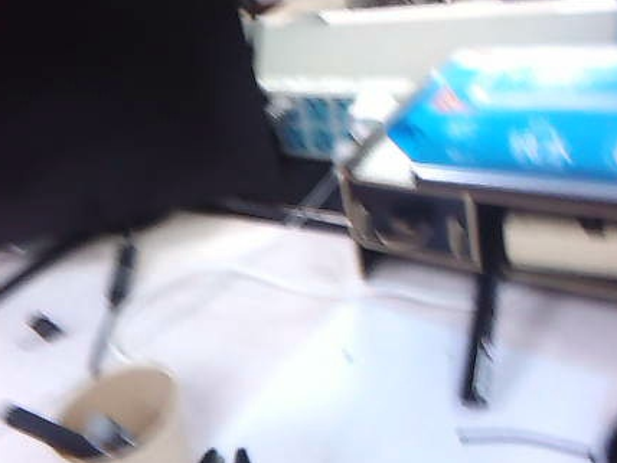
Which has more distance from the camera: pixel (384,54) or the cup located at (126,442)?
pixel (384,54)

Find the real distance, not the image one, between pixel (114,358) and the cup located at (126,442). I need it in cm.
21.3

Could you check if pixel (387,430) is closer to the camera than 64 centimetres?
Yes

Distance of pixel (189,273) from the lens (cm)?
65.4

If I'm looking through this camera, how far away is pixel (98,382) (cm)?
40.5

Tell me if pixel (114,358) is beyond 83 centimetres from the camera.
No

